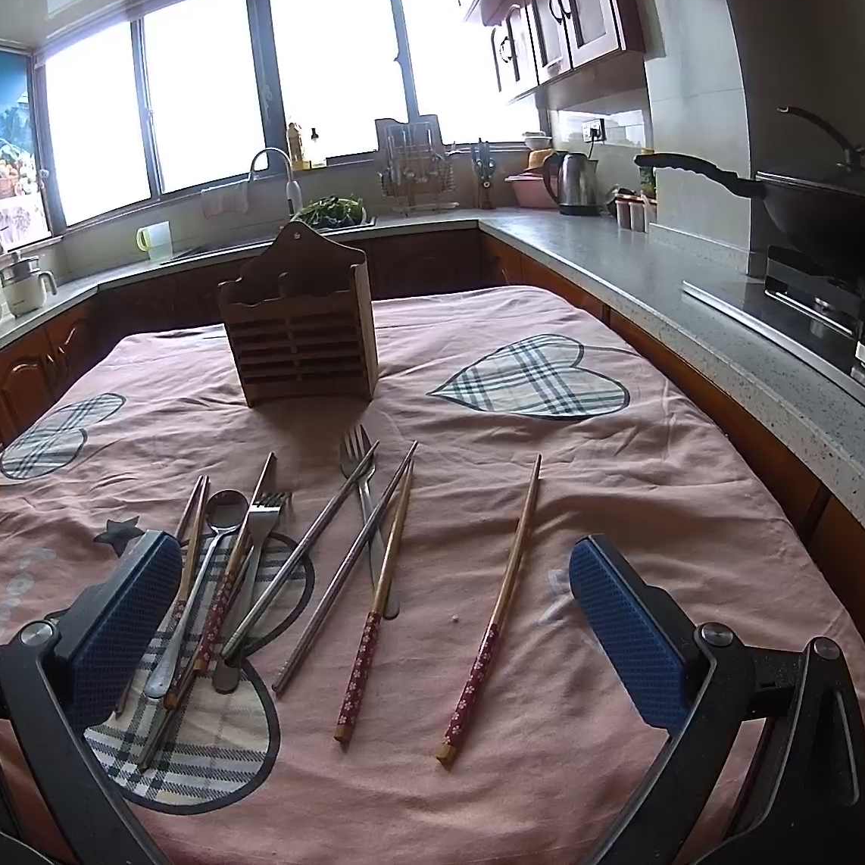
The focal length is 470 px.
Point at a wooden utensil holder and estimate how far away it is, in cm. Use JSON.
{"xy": [297, 309], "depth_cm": 44.6}
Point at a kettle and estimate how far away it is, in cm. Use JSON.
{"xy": [566, 172], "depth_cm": 136.1}
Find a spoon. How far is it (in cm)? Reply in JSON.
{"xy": [226, 507], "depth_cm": 32.9}
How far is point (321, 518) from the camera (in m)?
0.313
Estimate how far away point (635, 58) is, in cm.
74.0
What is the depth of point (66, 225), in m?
2.076
